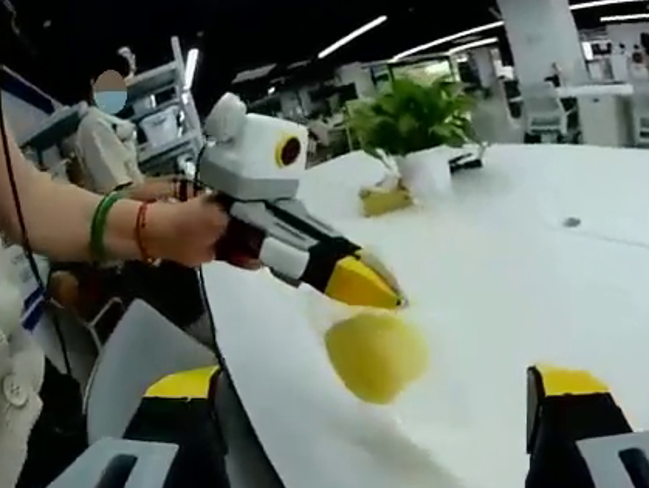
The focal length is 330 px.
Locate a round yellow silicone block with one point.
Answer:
(374, 357)

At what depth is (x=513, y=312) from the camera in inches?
14.05

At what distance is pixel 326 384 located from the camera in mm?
373

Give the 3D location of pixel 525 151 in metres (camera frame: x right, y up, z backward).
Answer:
(0.702, 0.329, -0.961)

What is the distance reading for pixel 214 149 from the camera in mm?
236

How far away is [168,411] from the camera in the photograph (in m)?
0.08

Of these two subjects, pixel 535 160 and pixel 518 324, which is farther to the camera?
pixel 535 160

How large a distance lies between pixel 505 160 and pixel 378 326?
954 millimetres

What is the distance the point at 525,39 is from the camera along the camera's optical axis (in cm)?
361.5

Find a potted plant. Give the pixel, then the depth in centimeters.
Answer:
[412,126], 69.9 centimeters

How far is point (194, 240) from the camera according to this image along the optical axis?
256 millimetres

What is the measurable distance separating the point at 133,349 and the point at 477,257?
1.732ft

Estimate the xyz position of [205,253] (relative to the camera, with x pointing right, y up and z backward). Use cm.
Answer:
(-10.2, -0.8, -26.6)

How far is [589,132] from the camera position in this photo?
85.06 inches

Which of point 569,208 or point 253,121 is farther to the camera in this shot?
point 569,208

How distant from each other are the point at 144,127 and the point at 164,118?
0.577 ft

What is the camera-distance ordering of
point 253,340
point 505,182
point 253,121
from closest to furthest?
point 253,121
point 253,340
point 505,182

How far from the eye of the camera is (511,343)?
31.6 centimetres

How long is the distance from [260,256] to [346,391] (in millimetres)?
218
